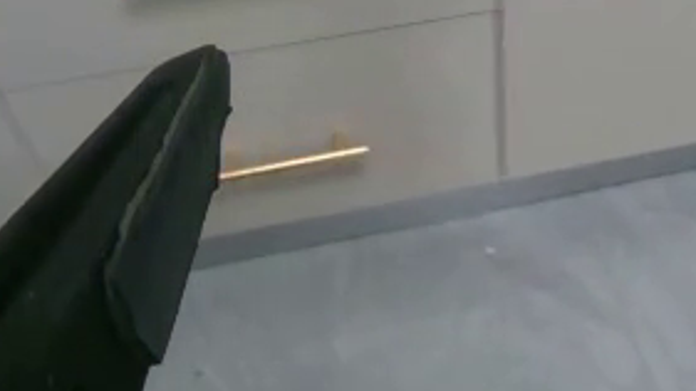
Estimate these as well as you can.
Q: How far away does pixel (561,70) sit from the point where this was shot, in millimetres?
A: 727 millimetres
Q: What's the camera's distance to pixel (404,295), in millimetres?
A: 867 millimetres
Q: How far is pixel (224,28) from pixel (404,295), in millimetres?
A: 354 millimetres
Q: Which of these two is further from the camera: pixel (558,199), pixel (224,28)?
A: pixel (558,199)
Q: Does pixel (548,23) fall at a range of less than 1000 millimetres from the camera?
A: yep
Q: What distance separates pixel (561,70) from pixel (667,28), in millimetres?
A: 106 millimetres
Q: Distance of pixel (246,345) from the lens, in millimetres?
A: 869 millimetres
